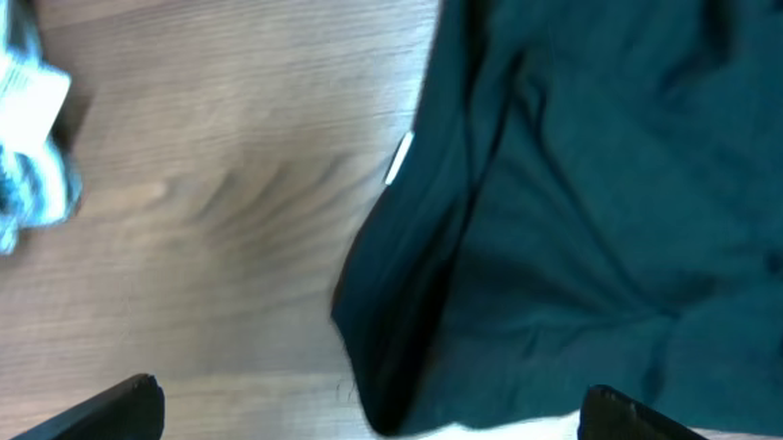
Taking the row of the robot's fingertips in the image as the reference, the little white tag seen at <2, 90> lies above it.
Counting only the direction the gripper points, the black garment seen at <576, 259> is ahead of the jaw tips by 13.3 centimeters.
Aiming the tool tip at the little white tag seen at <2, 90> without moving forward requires 16.1 centimeters to the left and 5.0 centimeters up.
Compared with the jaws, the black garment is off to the right.
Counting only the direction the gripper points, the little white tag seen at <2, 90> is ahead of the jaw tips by 12.7 centimeters.
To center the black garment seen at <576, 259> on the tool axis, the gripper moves 10.7 centimeters to the right and 3.6 centimeters down.
